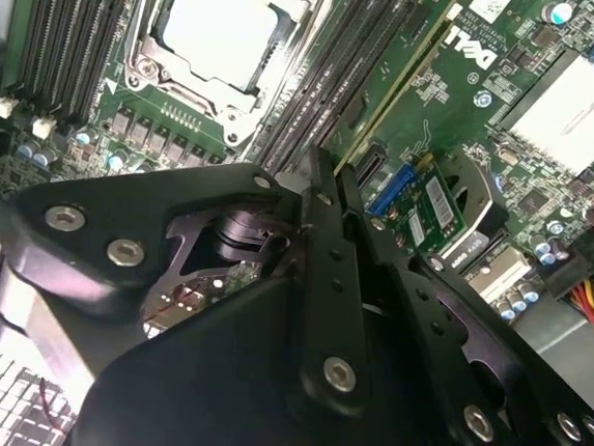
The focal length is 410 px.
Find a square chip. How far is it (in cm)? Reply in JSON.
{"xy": [534, 199], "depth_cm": 21.7}
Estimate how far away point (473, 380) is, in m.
0.075
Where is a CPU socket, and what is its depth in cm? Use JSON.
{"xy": [234, 15], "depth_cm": 17.8}
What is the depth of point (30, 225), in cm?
6.8
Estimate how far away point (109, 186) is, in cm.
8.5
